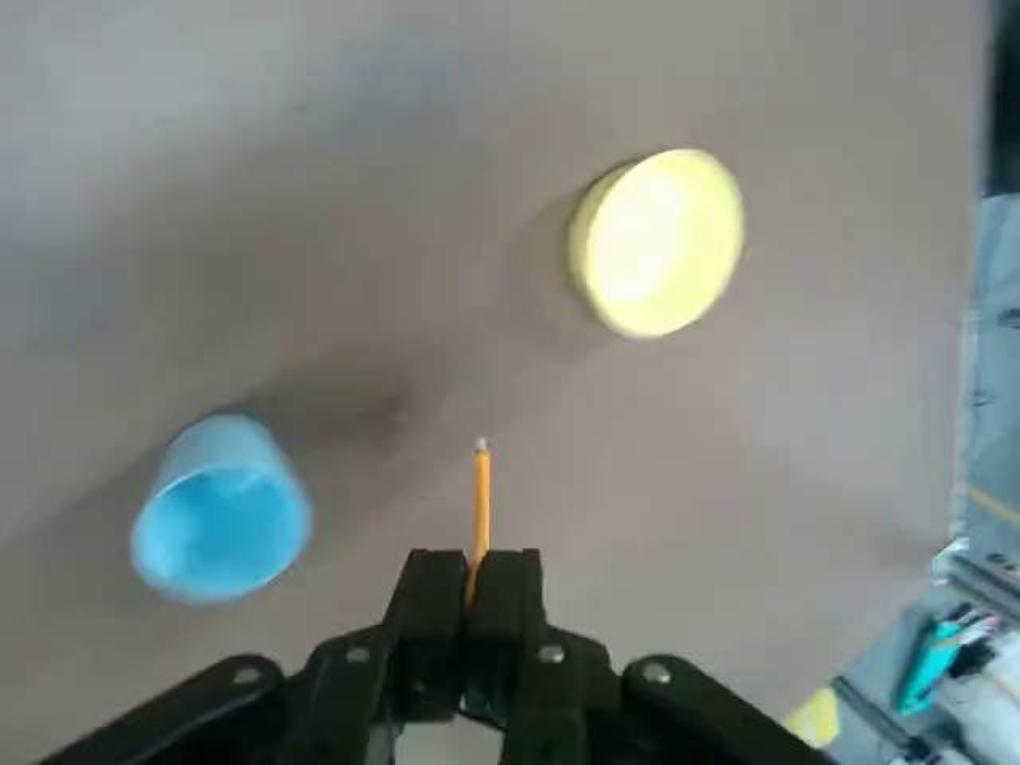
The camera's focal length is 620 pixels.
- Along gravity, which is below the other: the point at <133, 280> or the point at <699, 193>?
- the point at <133, 280>
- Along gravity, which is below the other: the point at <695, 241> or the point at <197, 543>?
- the point at <695, 241>
